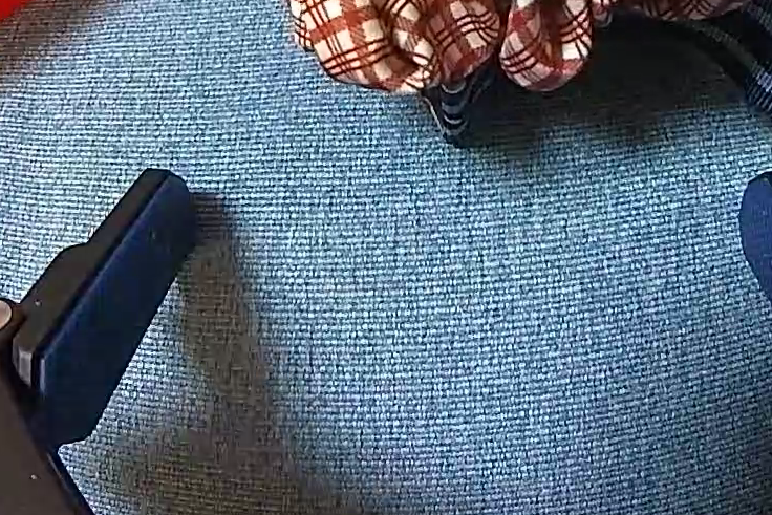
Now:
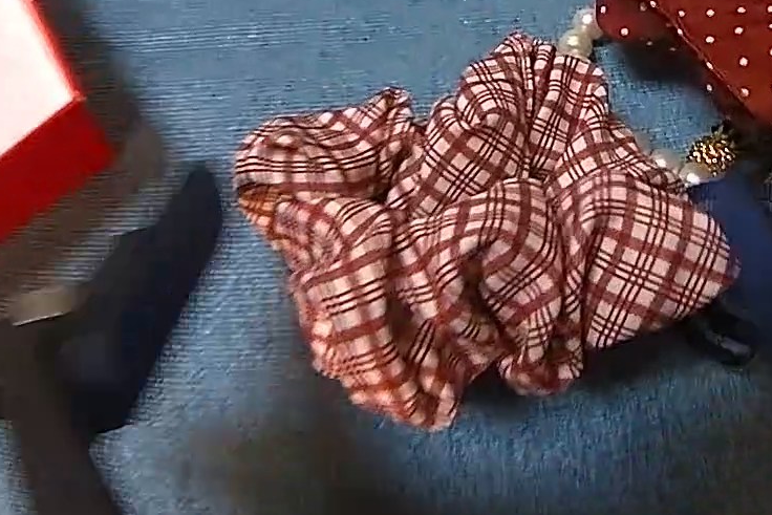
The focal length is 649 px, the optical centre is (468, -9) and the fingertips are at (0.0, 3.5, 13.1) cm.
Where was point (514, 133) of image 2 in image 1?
out of view
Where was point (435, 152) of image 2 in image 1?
out of view
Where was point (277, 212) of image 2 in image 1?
out of view
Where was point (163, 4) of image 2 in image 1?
out of view
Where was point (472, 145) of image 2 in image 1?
out of view
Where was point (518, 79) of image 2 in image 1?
out of view
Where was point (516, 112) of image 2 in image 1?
out of view
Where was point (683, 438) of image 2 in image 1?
[735, 223]
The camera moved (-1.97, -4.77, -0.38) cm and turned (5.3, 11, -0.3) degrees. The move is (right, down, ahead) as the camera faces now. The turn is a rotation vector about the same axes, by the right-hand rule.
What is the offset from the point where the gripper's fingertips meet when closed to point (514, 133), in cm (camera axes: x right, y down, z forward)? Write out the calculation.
Match in image 1: out of view, so can't triangulate
Estimated depth ~ 12.1 cm
Right of the camera = (x - centre x) * depth / focal length = (514 - 468) * 12.1 / 649 = 0.9 cm
Down from the camera = (y - centre y) * depth / focal length = (133 - (-9)) * 12.1 / 649 = 2.6 cm
Offset = (right, down, depth) - fingertips = (0.9, 2.6, 12.1) - (0.0, 3.5, 13.1) = (0.9, -0.9, -1.0) cm
Between the fingers? yes
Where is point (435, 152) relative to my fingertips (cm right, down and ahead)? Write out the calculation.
Match in image 1: out of view, so can't triangulate
Estimated depth ~ 11.7 cm
Right of the camera = (x - centre x) * depth / focal length = (435 - 468) * 11.7 / 649 = -0.6 cm
Down from the camera = (y - centre y) * depth / focal length = (152 - (-9)) * 11.7 / 649 = 2.9 cm
Offset = (right, down, depth) - fingertips = (-0.6, 2.9, 11.7) - (0.0, 3.5, 13.1) = (-0.6, -0.6, -1.4) cm
Between the fingers? yes
